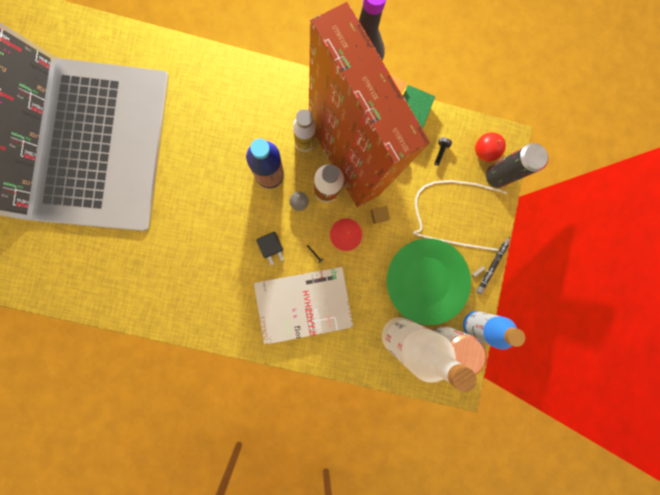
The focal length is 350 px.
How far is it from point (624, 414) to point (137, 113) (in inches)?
45.31

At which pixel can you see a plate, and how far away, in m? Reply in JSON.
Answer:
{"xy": [428, 281], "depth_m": 0.743}

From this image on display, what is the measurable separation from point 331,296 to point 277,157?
28.8 centimetres

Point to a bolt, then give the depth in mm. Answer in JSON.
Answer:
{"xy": [443, 145], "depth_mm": 750}

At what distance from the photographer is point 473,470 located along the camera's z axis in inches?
59.90

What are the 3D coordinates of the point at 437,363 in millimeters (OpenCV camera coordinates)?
(149, 160, 488)

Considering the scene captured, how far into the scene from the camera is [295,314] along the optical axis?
70.4 centimetres

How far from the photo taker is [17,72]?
0.648 metres

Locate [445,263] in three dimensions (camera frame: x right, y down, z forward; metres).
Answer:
(0.245, 0.034, 0.746)

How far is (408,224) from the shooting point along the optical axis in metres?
0.752

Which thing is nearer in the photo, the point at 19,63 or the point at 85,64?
the point at 19,63

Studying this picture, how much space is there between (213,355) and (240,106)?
1.093m

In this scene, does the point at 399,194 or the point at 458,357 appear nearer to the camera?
the point at 458,357

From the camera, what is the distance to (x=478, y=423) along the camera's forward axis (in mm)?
1537

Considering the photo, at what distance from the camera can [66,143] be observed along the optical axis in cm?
70.1

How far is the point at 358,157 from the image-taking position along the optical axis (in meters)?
0.556

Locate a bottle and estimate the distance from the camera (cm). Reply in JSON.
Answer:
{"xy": [426, 354], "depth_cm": 51.5}

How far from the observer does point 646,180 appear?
0.782 m

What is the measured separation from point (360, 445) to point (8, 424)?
1.419 meters

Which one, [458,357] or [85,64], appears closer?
[458,357]
